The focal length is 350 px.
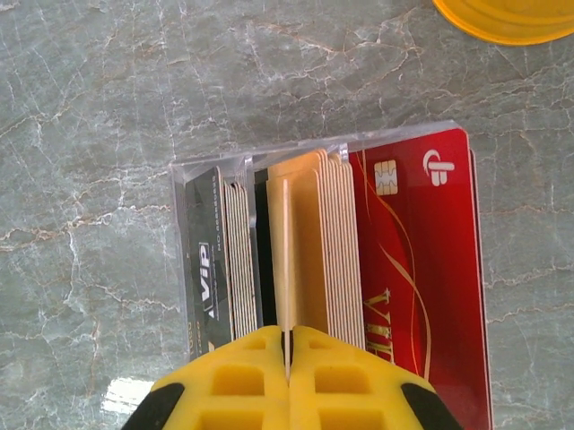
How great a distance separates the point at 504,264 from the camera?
6.24 inches

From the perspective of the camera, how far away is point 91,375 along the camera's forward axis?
0.19 metres

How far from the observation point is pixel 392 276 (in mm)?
114

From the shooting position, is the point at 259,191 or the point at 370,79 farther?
the point at 370,79

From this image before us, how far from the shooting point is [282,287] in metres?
0.12

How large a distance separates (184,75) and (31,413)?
0.665 feet

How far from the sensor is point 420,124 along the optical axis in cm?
16.3

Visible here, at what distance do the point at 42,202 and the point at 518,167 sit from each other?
0.796 feet

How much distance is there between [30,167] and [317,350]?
19.7cm

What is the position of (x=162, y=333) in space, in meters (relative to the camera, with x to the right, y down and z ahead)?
(-0.067, 0.063, 0.182)

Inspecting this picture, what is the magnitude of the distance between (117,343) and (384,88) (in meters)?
0.19

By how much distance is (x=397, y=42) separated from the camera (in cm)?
16.4

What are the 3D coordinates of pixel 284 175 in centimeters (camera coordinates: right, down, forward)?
(-0.2, -1.3, 11.9)

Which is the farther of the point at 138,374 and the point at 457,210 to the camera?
the point at 138,374

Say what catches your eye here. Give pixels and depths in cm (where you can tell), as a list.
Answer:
- clear rack (180, 270)
- black VIP card (204, 270): 14.3 cm
- thin tan credit card (287, 260): 11.9 cm
- red card (430, 270): 10.4 cm

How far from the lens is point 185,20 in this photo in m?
0.18

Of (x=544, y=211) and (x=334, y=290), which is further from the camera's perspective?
(x=544, y=211)

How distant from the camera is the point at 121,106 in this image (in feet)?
0.60
